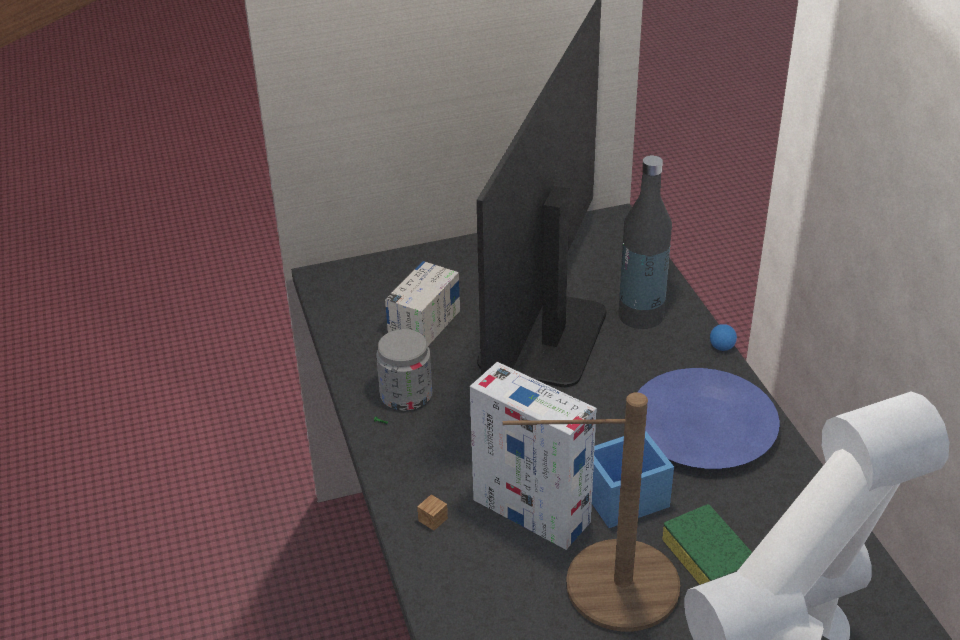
Question: distance from the jar at pixel column 404, row 369 to the sponge at pixel column 705, row 544?
Answer: 1.7 ft

Question: Between the box at pixel column 424, row 301 and the sponge at pixel column 705, row 544, what's closest to the camera?
Answer: the sponge

Question: What distance separates the jar at pixel column 404, row 369 from the camera?
Answer: 6.2 ft

